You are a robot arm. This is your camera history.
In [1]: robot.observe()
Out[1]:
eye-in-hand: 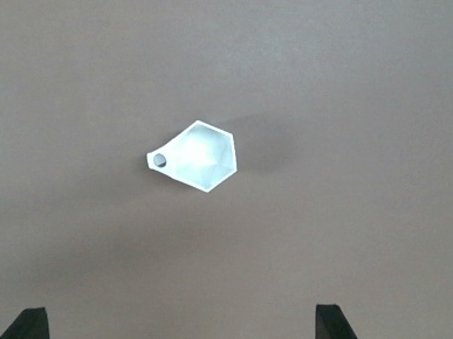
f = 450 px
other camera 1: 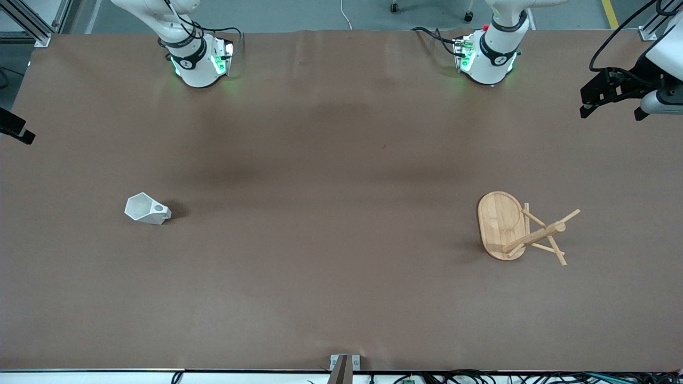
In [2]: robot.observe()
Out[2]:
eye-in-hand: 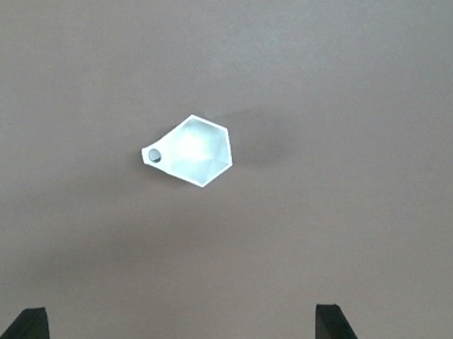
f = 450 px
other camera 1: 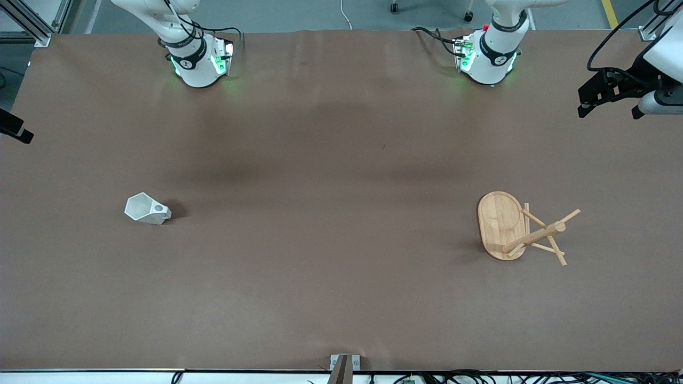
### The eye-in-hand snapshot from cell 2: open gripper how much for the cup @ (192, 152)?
roughly 101mm

